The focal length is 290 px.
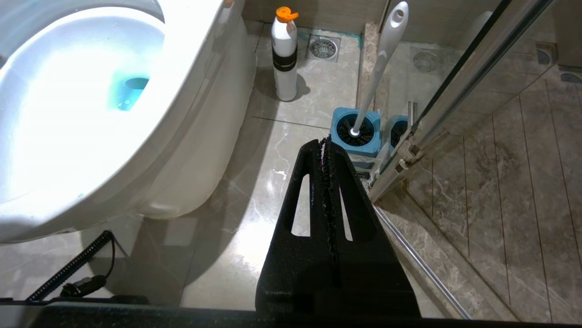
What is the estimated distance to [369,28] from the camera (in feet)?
2.925

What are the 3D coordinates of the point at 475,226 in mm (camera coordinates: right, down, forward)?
(432, 145, 693)

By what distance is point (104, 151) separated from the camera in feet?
1.091

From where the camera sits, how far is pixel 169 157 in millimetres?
445

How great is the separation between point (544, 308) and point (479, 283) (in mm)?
139

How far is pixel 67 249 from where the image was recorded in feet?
2.297

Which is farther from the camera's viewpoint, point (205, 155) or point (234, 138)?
point (234, 138)

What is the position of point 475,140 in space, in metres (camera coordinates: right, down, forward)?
(0.493, -0.067, 0.790)

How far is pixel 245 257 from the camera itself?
2.245 ft

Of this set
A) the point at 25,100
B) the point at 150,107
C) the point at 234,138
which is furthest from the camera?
the point at 234,138

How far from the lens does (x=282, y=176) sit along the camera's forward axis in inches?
29.90

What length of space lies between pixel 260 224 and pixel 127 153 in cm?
42.7

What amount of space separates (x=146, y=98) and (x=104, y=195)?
125 millimetres

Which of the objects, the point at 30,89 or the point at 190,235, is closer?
the point at 30,89

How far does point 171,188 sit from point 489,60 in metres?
0.547

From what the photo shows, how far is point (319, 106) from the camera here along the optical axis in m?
0.845

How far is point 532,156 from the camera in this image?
30.12 inches

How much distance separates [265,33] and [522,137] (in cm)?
81.0

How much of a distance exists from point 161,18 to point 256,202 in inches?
17.18

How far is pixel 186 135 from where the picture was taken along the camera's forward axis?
1.601ft

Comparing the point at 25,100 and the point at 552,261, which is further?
the point at 552,261

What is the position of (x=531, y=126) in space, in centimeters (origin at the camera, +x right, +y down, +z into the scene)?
(65.9, -10.5, 80.5)

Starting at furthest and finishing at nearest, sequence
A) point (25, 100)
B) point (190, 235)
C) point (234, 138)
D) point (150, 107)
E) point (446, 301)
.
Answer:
point (234, 138), point (190, 235), point (446, 301), point (25, 100), point (150, 107)
